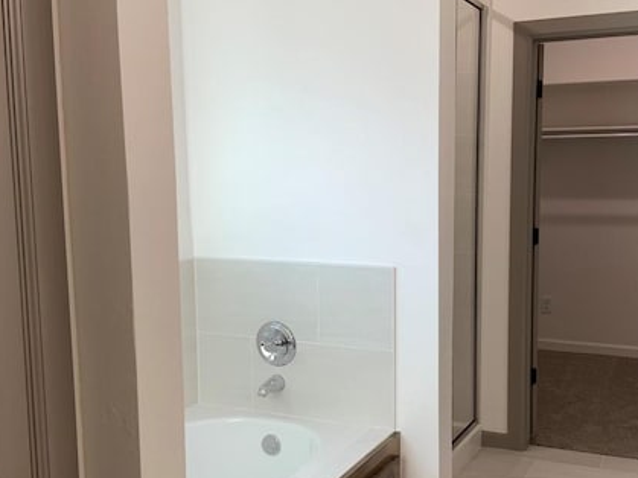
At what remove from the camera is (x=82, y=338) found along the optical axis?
4.41 feet

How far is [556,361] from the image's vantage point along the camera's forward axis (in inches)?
226

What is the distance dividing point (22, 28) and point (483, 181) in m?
3.00

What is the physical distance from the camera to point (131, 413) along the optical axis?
1318 mm

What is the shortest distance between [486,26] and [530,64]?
0.29 meters

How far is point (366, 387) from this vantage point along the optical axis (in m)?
2.85

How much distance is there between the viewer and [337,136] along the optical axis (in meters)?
2.81

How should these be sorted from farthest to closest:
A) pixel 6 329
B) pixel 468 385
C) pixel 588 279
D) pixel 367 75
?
pixel 588 279, pixel 468 385, pixel 367 75, pixel 6 329

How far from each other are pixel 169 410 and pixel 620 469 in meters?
3.07

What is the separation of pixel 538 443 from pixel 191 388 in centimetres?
204

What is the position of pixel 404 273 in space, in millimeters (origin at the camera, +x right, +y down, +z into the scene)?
(306, 123, 2749)

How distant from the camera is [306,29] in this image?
2.82m

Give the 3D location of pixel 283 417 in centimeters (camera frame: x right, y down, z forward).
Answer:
(-14, 70, 299)

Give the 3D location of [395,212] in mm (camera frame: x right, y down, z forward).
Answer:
(271, -94, 2736)

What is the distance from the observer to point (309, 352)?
2.94 meters

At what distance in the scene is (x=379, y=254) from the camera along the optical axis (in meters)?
2.79

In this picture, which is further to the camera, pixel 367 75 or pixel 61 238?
pixel 367 75

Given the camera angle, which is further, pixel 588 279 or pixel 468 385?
pixel 588 279

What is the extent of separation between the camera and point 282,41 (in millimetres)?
2863

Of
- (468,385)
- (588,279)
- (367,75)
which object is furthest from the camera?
(588,279)

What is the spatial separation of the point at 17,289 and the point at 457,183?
2675 mm

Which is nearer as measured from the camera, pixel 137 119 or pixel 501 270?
pixel 137 119

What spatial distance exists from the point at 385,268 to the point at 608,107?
3564mm
